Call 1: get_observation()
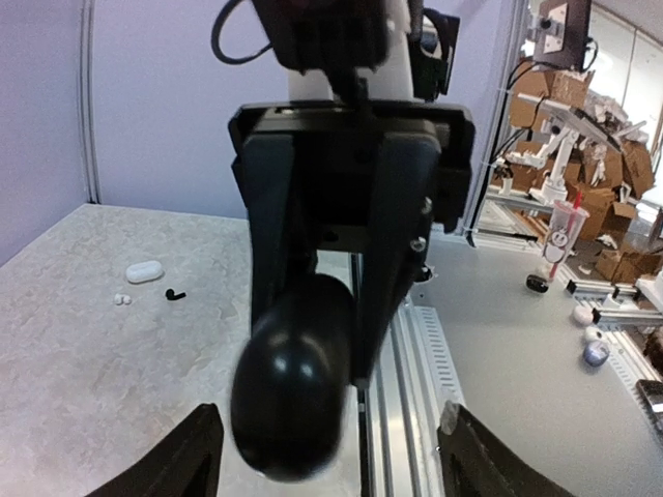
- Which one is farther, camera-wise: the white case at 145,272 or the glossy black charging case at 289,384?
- the white case
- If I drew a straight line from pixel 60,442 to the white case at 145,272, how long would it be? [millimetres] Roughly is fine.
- approx. 331mm
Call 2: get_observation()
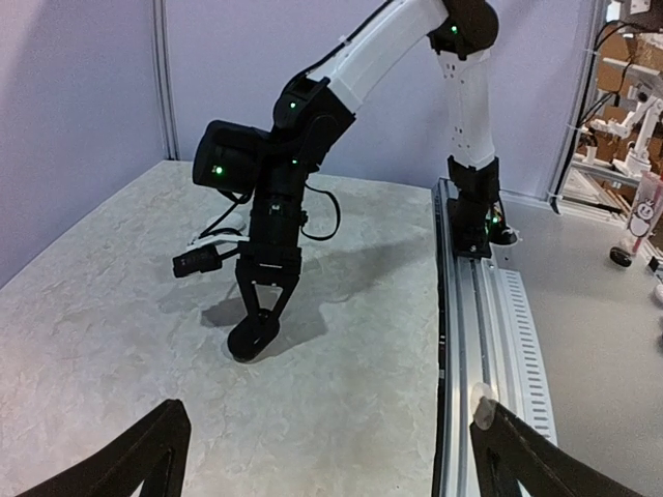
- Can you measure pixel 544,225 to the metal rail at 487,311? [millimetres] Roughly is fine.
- approx. 349mm
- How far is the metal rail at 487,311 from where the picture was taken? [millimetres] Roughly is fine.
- approx. 454mm
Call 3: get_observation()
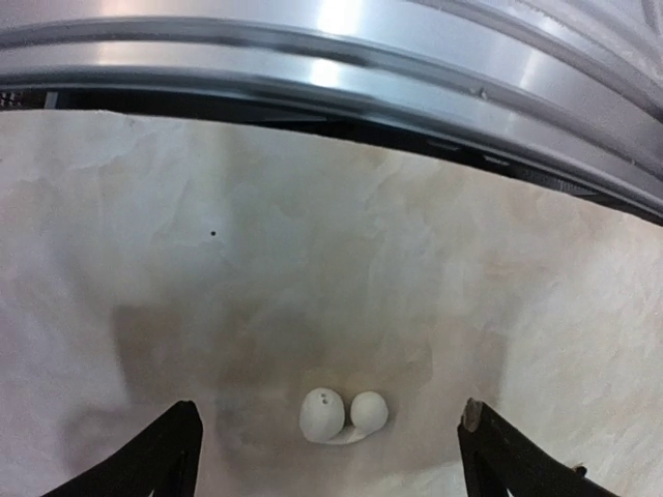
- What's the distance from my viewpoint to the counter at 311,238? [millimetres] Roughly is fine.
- approx. 101mm
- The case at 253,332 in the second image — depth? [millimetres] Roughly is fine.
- approx. 370mm
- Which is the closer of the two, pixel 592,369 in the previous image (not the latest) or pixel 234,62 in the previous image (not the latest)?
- pixel 592,369 in the previous image (not the latest)
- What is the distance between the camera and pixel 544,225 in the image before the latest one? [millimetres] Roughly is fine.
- approx. 665mm
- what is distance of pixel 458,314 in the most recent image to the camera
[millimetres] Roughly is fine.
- approx. 108mm
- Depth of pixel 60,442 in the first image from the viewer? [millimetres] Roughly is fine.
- approx. 267mm
